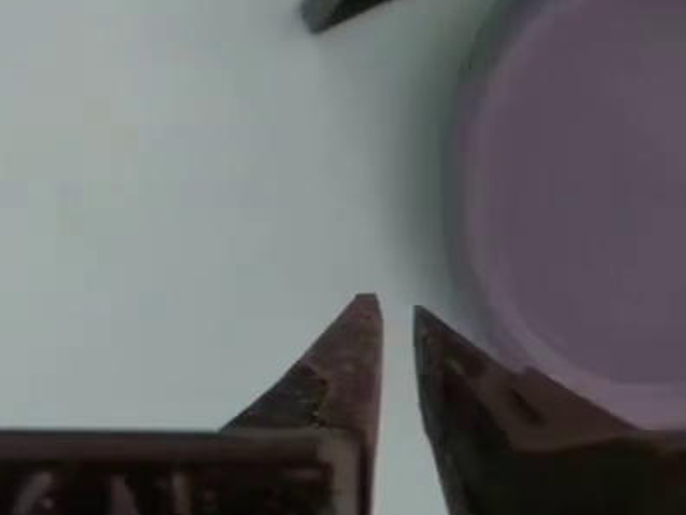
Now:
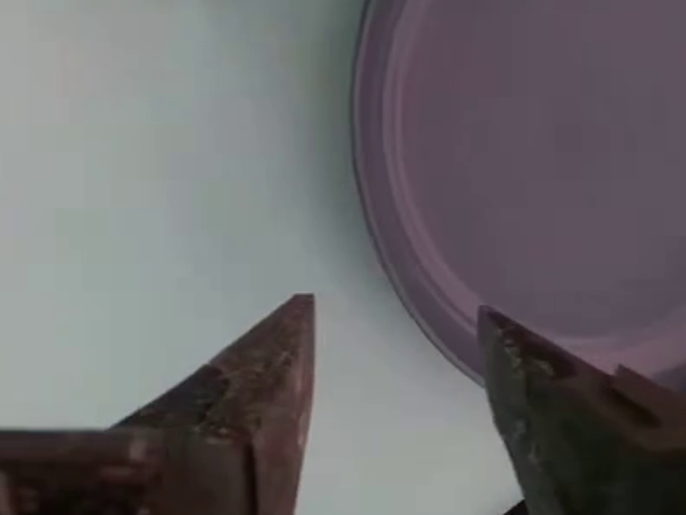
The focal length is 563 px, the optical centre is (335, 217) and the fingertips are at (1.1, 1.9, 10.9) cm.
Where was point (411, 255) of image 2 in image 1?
[479, 286]
